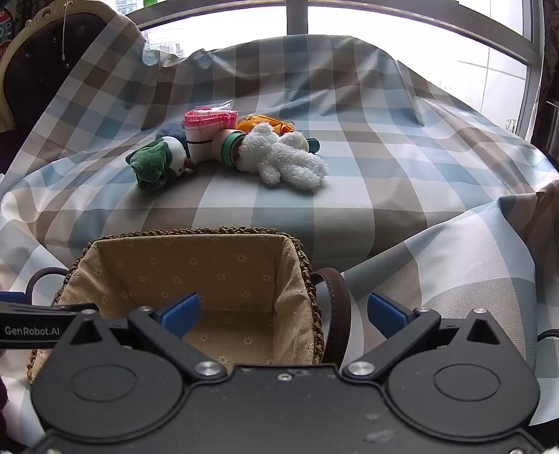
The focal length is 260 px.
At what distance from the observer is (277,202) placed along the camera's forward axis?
27.6 cm

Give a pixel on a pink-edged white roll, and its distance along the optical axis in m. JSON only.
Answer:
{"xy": [205, 129], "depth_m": 0.321}

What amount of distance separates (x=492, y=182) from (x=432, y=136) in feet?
0.599

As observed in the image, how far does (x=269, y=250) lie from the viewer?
23.5cm

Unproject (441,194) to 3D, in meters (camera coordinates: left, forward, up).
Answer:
(-0.190, 0.280, 0.043)

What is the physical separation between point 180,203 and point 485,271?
11.46 inches

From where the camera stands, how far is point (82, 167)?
0.404 meters

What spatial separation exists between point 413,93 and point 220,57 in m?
0.516

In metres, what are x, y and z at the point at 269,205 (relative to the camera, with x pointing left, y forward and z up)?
(0.018, 0.272, 0.025)

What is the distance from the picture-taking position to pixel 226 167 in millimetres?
340

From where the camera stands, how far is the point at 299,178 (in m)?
0.282

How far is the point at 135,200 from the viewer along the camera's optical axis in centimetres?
29.0

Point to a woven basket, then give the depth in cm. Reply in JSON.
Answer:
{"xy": [307, 265], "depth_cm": 20.5}

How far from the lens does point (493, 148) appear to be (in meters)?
0.353

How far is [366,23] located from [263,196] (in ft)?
2.932

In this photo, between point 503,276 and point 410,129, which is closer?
point 503,276

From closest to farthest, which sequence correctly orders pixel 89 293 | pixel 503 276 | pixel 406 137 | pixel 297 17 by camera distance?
pixel 503 276 → pixel 89 293 → pixel 406 137 → pixel 297 17

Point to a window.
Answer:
(384, 20)

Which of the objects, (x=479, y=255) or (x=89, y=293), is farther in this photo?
(x=89, y=293)

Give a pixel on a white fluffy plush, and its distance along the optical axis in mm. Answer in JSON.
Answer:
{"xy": [282, 157], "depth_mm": 293}

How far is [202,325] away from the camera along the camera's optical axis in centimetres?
25.5
